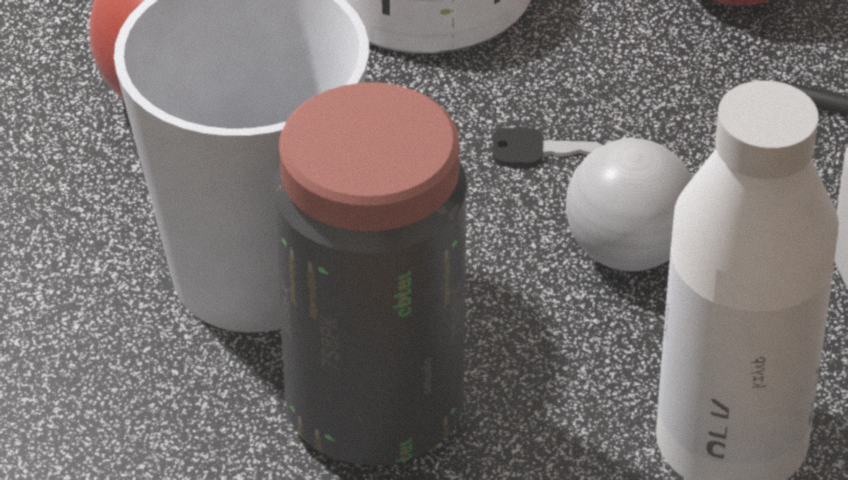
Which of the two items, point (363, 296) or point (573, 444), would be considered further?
point (573, 444)

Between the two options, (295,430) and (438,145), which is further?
(295,430)

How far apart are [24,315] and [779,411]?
270 mm

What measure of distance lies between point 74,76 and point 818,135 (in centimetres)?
28.3

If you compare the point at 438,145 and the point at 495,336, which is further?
the point at 495,336

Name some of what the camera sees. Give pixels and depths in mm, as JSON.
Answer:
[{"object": "key", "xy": [532, 147], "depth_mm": 1067}, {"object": "jar", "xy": [372, 272], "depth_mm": 889}]

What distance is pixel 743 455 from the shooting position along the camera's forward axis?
938 millimetres

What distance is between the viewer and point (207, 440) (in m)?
0.969

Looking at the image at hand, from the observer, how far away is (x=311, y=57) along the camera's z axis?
0.991m

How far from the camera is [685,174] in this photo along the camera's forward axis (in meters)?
1.005

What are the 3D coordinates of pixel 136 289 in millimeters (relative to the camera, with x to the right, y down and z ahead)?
(-102, 18, 1019)

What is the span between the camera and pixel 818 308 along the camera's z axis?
0.903m

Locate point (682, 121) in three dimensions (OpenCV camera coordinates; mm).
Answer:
(97, -45, 1081)

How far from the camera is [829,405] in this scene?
3.213ft

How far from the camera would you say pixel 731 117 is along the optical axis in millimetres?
866

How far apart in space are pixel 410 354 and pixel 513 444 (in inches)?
2.65

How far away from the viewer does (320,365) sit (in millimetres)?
926

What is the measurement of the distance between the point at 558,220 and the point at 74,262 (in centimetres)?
17.5
